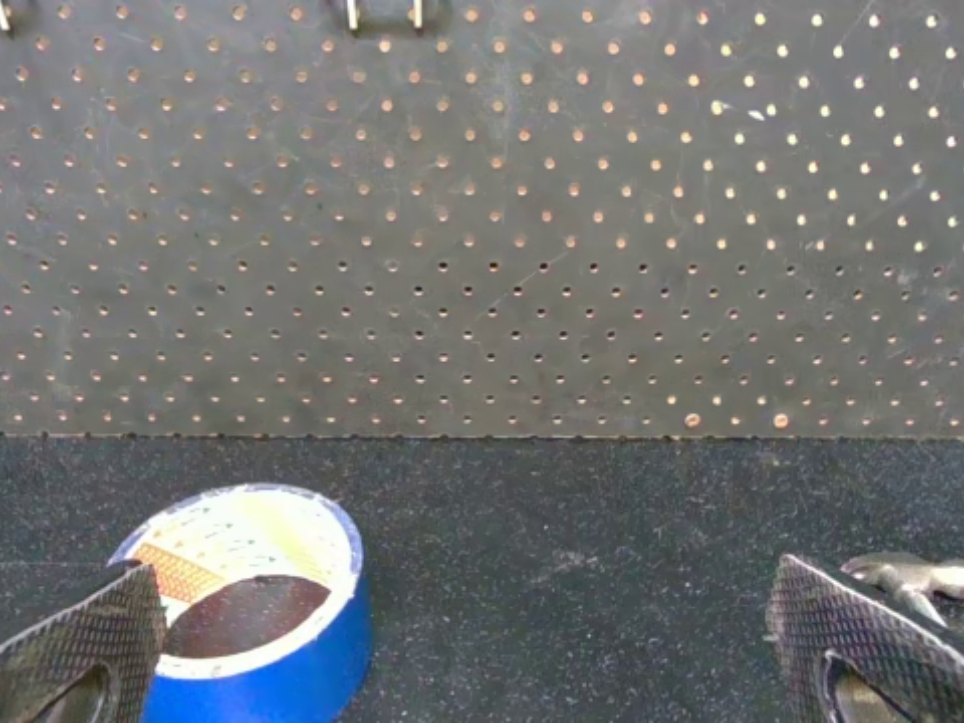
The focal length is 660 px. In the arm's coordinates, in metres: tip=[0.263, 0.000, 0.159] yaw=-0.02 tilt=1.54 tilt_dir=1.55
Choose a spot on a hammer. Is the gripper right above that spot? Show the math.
Hammer: at (914, 579)
Spot straight below the gripper: below the picture
Error right in the picture ≈ 0.188 m
Error up in the picture ≈ 0.127 m
Picture right, in the arm's axes = (cos(yaw), sin(yaw)) = (cos(-0.02), sin(-0.02)) = (1.000, -0.020)
Picture up, in the arm's axes = (-sin(yaw), cos(yaw)) = (0.020, 1.000)
Move = error right × picture right + error up × picture up = 0.188 × (1.000, -0.020) + 0.127 × (0.020, 1.000) = (0.191, 0.123) m
New position = tip + move = (0.263, 0.000) + (0.191, 0.123) = (0.454, 0.123) m
Length of the move = √(0.191² + 0.123²) = 0.227 m
Lined up (within 0.02 m)? 0.227 ≥ 0.02, so no
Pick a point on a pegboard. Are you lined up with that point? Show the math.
Pegboard: at (470, 221)
Spot straight below the gripper: below the picture
Error right in the picture ≈ -0.003 m
Error up in the picture ≈ 0.249 m
Picture right, in the arm's axes = (cos(yaw), sin(yaw)) = (cos(-0.02), sin(-0.02)) = (1.000, -0.020)
Picture up, in the arm's axes = (-sin(yaw), cos(yaw)) = (0.020, 1.000)
Move = error right × picture right + error up × picture up = -0.003 × (1.000, -0.020) + 0.249 × (0.020, 1.000) = (0.002, 0.249) m
New position = tip + move = (0.263, 0.000) + (0.002, 0.249) = (0.265, 0.249) m
Length of the move = √(0.002² + 0.249²) = 0.249 m
Lined up (within 0.02 m)? 0.249 ≥ 0.02, so no
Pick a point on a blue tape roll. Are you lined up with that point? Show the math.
Blue tape roll: at (239, 601)
Spot straight below the gripper: below the picture
Error right in the picture ≈ -0.098 m
Error up in the picture ≈ 0.122 m
Picture right, in the arm's axes = (cos(yaw), sin(yaw)) = (cos(-0.02), sin(-0.02)) = (1.000, -0.020)
Picture up, in the arm's axes = (-sin(yaw), cos(yaw)) = (0.020, 1.000)
Move = error right × picture right + error up × picture up = -0.098 × (1.000, -0.020) + 0.122 × (0.020, 1.000) = (-0.096, 0.124) m
New position = tip + move = (0.263, 0.000) + (-0.096, 0.124) = (0.167, 0.124) m
Length of the move = √((-0.096)² + 0.124²) = 0.157 m
Lined up (within 0.02 m)? 0.157 ≥ 0.02, so no
